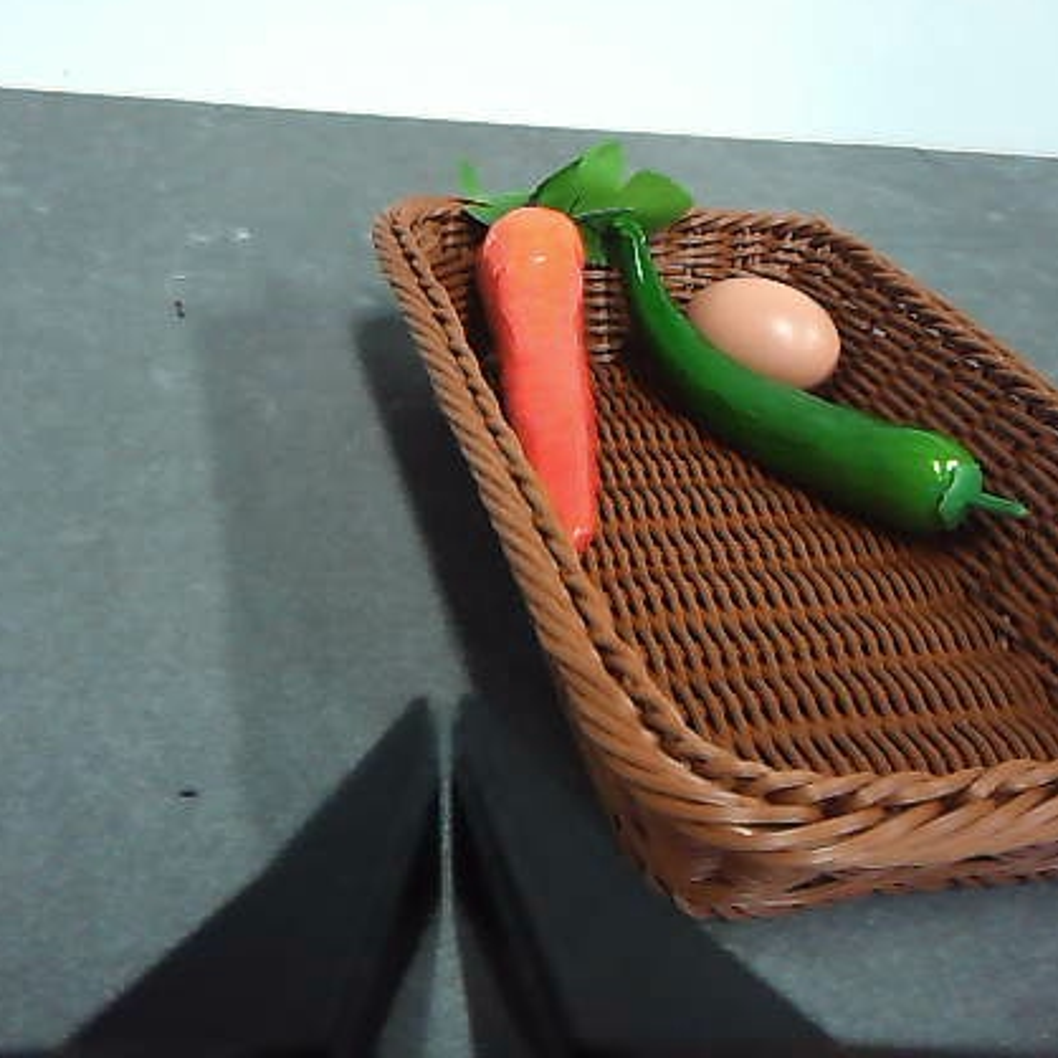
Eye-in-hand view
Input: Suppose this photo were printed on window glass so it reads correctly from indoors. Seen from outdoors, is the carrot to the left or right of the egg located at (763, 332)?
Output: right
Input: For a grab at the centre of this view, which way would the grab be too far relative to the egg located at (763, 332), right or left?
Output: left
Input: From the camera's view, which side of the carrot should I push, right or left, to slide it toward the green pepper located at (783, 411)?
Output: left
